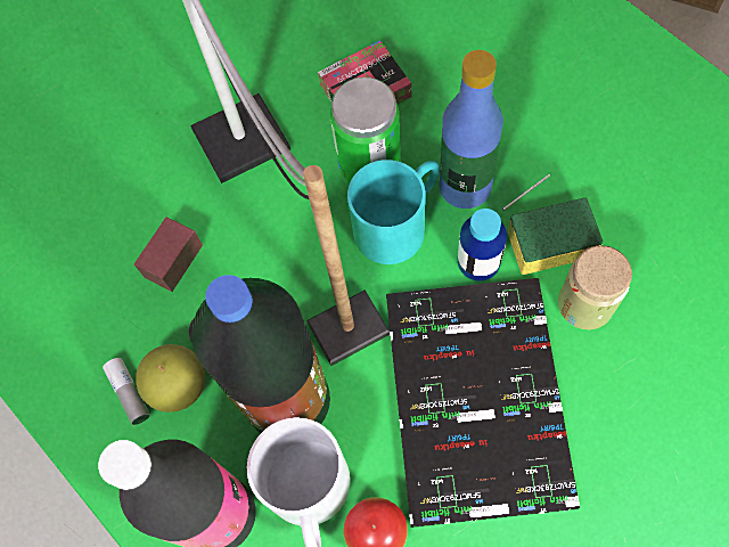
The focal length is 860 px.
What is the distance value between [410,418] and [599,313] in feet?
0.712

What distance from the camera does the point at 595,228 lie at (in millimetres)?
906

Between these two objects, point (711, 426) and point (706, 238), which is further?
point (706, 238)

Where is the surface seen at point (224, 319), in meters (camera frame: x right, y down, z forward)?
(-0.099, 0.033, 0.614)

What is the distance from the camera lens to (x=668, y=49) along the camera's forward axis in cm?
103.2

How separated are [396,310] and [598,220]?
0.250 m

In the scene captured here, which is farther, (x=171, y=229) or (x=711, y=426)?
(x=171, y=229)

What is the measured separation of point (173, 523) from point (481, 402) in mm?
344

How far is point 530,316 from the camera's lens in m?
0.905

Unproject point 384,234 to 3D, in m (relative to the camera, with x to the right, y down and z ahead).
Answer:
(0.020, -0.040, 0.874)

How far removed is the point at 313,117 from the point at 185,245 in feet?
0.736

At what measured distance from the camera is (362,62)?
1013 millimetres

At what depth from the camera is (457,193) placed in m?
0.938

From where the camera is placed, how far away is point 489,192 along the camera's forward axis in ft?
3.146

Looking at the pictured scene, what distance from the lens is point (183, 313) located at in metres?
0.939

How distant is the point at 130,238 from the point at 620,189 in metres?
0.555

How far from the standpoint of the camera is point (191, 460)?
0.671 meters

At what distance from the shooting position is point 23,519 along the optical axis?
4.822 feet

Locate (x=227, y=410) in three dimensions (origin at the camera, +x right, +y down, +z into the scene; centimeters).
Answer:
(-14.2, 14.2, 89.7)

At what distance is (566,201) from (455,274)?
0.508 feet
